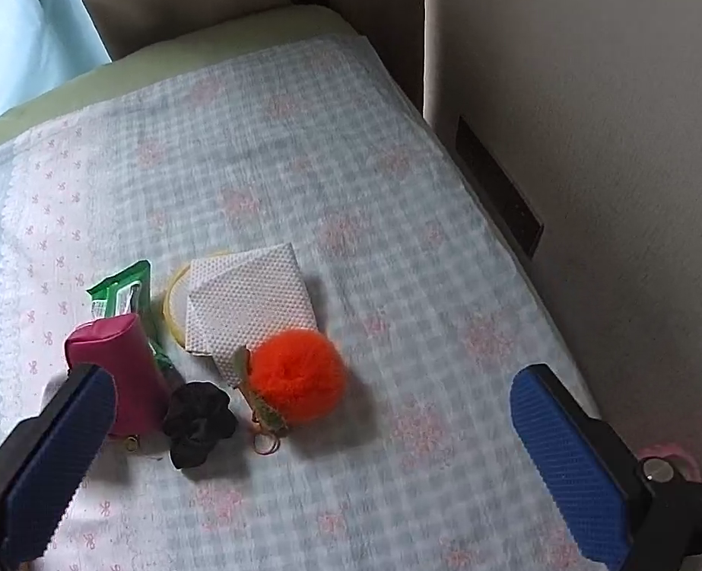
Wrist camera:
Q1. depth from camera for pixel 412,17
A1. 72.0 cm.

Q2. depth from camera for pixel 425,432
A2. 36.1 cm.

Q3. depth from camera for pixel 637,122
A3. 38.2 cm.

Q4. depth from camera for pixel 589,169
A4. 48.9 cm.

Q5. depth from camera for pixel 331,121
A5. 52.6 cm.

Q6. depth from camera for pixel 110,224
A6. 48.3 cm.

